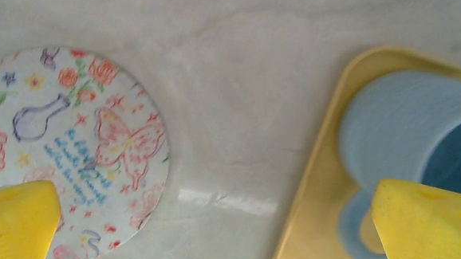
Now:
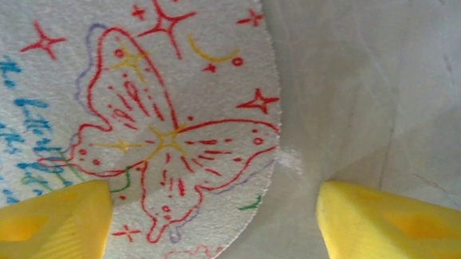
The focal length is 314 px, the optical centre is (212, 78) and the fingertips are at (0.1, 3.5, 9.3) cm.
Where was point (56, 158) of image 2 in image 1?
[92, 162]
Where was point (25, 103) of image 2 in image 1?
[78, 143]
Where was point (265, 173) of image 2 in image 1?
[165, 143]
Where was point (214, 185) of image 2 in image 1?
[150, 153]
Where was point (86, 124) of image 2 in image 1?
[100, 144]
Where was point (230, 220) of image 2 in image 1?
[161, 168]
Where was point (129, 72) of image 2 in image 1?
[110, 121]
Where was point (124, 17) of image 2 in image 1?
[104, 104]
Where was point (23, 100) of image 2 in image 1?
[77, 142]
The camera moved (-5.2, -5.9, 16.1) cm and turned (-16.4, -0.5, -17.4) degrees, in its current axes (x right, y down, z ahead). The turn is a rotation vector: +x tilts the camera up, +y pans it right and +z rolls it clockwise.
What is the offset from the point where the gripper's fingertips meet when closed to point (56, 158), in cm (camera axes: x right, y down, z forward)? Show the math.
Match in image 1: (92, 162)
Lens distortion: small
Without the rotation = (92, 162) rotated by (16.4, 0.5, 17.4) degrees = (91, 33)
Disparity in y = 33 − 158 = -125 px
Pixels from centre = 33 − 78 = -45 px
Depth = (focal length × move down − pixels from centre × move ahead) / disparity = (314 × (-5.9) − (-45) × 16.1) / (-125) = (-1852.6 − (-724.5)) / (-125) = -1128.1 / (-125) = 9.0 cm
Right of the camera = (x − centre x) × depth / focal length = (56 − 212) × 9.0 / 314 = -4.5 cm
Down from the camera = (y − centre y) × depth / focal length = (158 − 78) × 9.0 / 314 = 2.3 cm
From the fingertips = (right, down, depth) − fingertips = (-4.5, 2.3, 9.0) − (0.1, 3.5, 9.3) = (-4.6, -1.2, -0.3) cm
Between the fingers? maybe
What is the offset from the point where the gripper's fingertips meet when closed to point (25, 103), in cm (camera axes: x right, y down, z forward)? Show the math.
Match in image 1: (78, 143)
Lens distortion: small
Without the rotation = (78, 143) rotated by (16.4, 0.5, 17.4) degrees = (81, 11)
Disparity in y = 11 − 103 = -92 px
Pixels from centre = 11 − 78 = -67 px
Depth = (focal length × move down − pixels from centre × move ahead) / disparity = (314 × (-5.9) − (-67) × 16.1) / (-92) = (-1852.6 − (-1078.7)) / (-92) = -773.9 / (-92) = 8.4 cm
Right of the camera = (x − centre x) × depth / focal length = (25 − 212) × 8.4 / 314 = -5.0 cm
Down from the camera = (y − centre y) × depth / focal length = (103 − 78) × 8.4 / 314 = 0.7 cm
From the fingertips = (right, down, depth) − fingertips = (-5.0, 0.7, 8.4) − (0.1, 3.5, 9.3) = (-5.1, -2.8, -0.9) cm
Between the fingers? no
